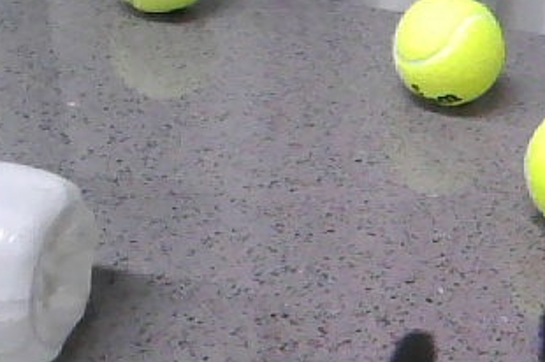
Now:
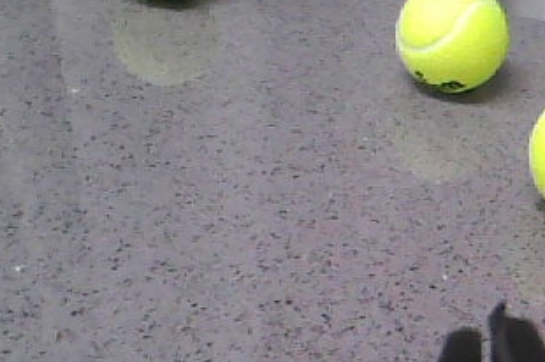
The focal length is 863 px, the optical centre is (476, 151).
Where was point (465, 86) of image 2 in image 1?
[461, 100]
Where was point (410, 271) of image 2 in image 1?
[406, 284]
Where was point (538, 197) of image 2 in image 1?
[535, 211]
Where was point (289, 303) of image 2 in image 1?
[285, 316]
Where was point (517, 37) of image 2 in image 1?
[514, 51]
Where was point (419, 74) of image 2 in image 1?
[415, 88]
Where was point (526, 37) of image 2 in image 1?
[523, 51]
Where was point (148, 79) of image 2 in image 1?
[146, 93]
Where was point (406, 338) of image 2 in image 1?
hidden
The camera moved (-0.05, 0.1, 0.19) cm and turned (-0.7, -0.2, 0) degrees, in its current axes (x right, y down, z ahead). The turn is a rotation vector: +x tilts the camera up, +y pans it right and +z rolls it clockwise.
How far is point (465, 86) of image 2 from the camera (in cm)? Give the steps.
Match in image 1: (461, 100)
Lens distortion: small
With the camera's turn undone = (461, 100) rotated by (0.7, 0.2, 0) degrees = (464, 89)
Parallax in y = 89 - 86 = 3 px, too small to triangulate
Estimated depth ≈ 51.8 cm
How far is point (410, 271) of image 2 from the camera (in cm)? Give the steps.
Match in image 1: (406, 284)
Lens distortion: small
With the camera's turn undone = (406, 284) rotated by (0.7, 0.2, 0) degrees = (409, 273)
Parallax in y = 273 - 271 = 2 px, too small to triangulate
Estimated depth ≈ 38.6 cm
